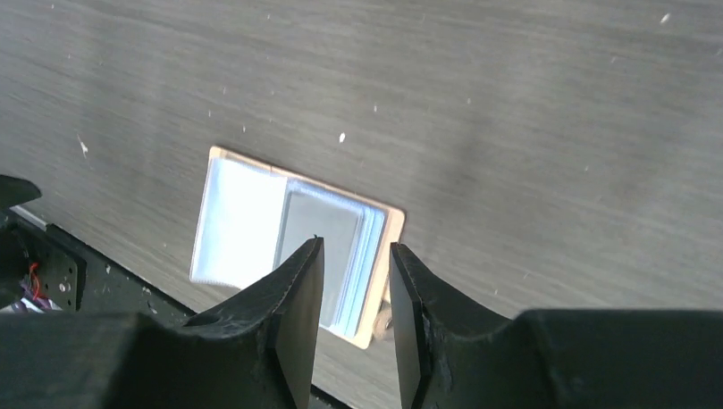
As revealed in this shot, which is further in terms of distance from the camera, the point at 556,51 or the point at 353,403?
the point at 353,403

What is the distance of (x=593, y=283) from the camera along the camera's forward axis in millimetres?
204

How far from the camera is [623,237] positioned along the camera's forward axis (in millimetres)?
195

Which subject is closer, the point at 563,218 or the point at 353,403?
the point at 563,218

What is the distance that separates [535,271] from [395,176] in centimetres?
9.7

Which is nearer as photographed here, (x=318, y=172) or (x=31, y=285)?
(x=318, y=172)

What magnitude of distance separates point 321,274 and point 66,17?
37.0cm

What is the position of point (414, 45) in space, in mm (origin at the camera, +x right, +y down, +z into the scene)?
(30, -91, 221)

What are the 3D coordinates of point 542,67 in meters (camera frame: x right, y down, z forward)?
(0.092, -0.070, 0.196)

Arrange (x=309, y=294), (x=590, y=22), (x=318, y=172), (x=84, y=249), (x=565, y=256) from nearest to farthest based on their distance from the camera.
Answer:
1. (x=309, y=294)
2. (x=590, y=22)
3. (x=565, y=256)
4. (x=318, y=172)
5. (x=84, y=249)

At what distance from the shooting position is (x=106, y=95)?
13.31 inches

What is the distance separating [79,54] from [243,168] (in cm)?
21.1

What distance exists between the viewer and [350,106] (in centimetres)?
24.4

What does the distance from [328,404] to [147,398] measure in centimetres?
29.4

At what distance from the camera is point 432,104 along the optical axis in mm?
223

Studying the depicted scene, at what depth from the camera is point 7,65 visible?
1.290ft

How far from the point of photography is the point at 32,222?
0.427 m

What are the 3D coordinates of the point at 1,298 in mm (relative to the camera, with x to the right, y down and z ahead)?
(-376, 98, 398)

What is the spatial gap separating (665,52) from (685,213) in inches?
2.99

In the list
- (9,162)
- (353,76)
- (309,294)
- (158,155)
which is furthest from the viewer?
(9,162)

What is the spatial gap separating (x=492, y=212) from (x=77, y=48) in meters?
0.381

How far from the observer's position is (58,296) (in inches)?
16.34

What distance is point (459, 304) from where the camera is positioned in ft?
0.278
